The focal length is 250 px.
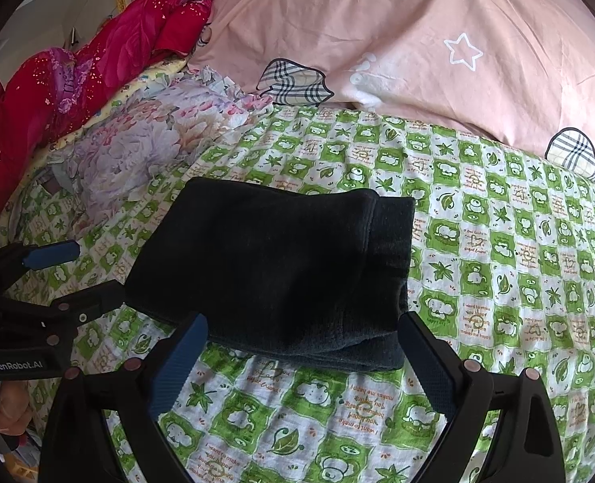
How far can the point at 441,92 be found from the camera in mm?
277

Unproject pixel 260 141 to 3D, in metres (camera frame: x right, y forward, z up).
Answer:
(-0.063, 0.387, 0.167)

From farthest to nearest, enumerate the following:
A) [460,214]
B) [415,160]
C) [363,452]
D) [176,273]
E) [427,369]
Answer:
1. [415,160]
2. [460,214]
3. [176,273]
4. [363,452]
5. [427,369]

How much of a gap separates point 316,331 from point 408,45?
0.388 m

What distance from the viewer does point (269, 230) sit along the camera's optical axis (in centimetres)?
18.7

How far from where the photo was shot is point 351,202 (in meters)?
0.172

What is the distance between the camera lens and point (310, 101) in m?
0.405

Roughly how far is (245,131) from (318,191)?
0.721ft

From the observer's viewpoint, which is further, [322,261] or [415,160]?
[415,160]

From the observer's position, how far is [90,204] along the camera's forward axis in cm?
31.7

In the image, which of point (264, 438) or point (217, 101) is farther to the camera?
point (217, 101)

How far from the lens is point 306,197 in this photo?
192mm

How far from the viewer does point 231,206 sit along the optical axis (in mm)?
213

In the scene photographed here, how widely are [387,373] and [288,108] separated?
464 millimetres

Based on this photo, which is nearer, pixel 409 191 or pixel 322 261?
pixel 322 261

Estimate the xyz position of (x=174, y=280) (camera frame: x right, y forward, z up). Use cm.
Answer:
(-10.1, 18.2, -3.2)

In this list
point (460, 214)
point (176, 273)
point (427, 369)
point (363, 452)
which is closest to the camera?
point (427, 369)

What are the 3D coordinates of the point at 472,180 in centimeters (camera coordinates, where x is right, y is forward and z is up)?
(23.2, 26.0, 8.1)

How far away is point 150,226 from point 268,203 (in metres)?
0.223

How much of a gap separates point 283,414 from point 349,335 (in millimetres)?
91

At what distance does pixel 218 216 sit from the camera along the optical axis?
21.2 centimetres

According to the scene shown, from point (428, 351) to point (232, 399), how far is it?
15.5cm

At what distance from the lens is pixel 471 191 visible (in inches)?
10.09
